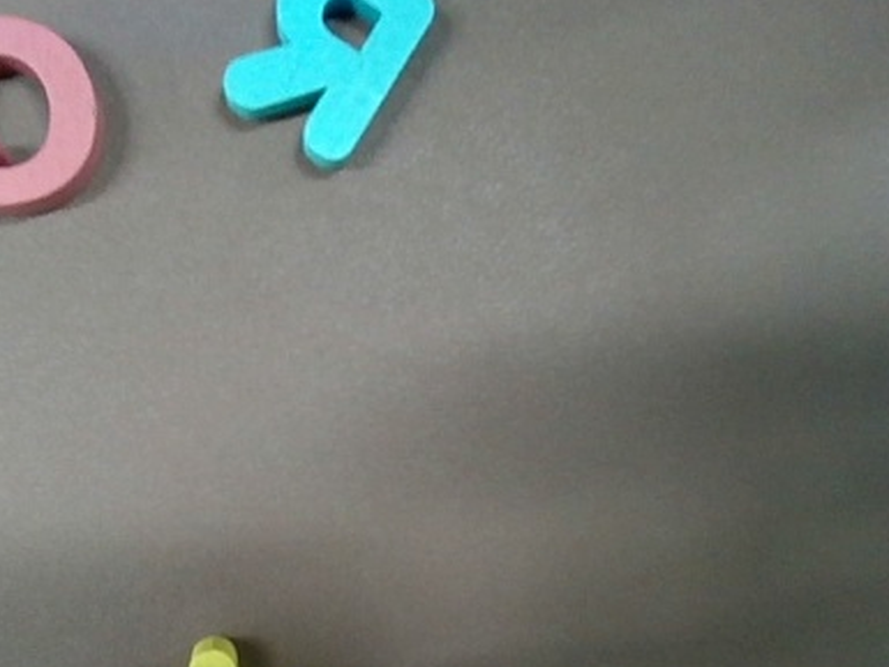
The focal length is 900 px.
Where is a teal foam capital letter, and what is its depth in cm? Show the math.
Location: (326, 75)
Edges: (276, 16), (391, 88)
Span in the image = √((391 − 276)² + (88 − 16)²) = 136 px
Actual span ≈ 2.3 cm
Distance = focal length × actual span ÷ span in the image = 900 × 2.3 ÷ 136 = 15.2 cm
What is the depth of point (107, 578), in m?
0.16
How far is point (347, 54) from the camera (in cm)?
15.3
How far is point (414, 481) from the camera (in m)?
0.17
